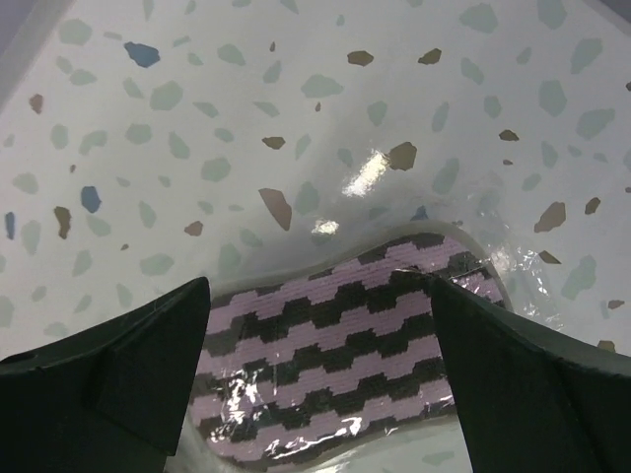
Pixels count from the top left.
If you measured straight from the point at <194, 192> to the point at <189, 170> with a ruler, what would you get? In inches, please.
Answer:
Between the point at <194, 192> and the point at <189, 170>, the distance is 0.5 inches.
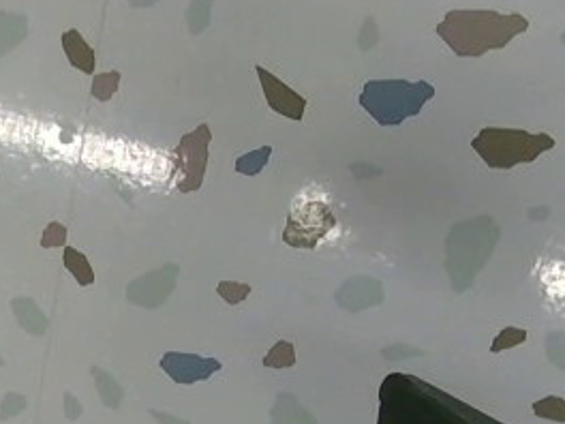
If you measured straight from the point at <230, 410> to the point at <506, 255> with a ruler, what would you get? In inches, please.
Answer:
Between the point at <230, 410> and the point at <506, 255>, the distance is 3.8 inches.
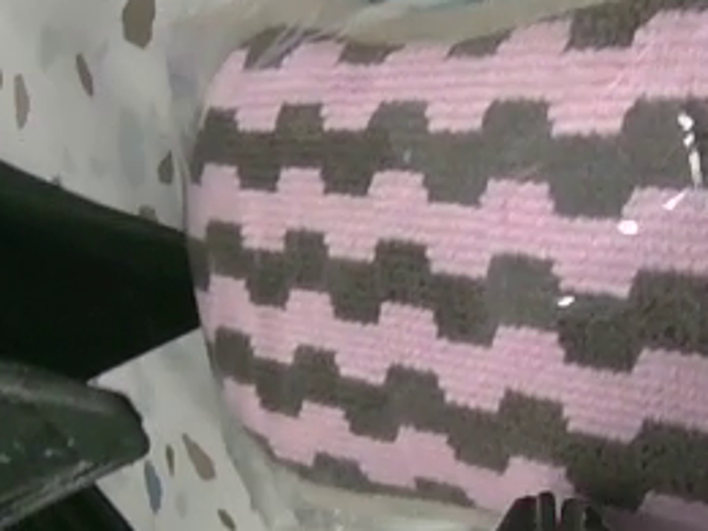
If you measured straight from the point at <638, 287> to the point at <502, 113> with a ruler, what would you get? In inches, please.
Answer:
Between the point at <638, 287> and the point at <502, 113>, the distance is 1.2 inches.
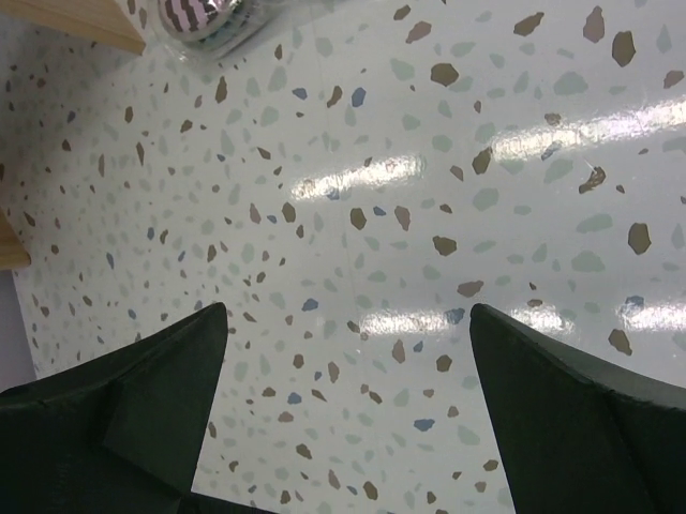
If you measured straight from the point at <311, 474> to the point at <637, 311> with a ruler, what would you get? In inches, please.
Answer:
Between the point at <311, 474> and the point at <637, 311>, the distance is 13.1 inches.
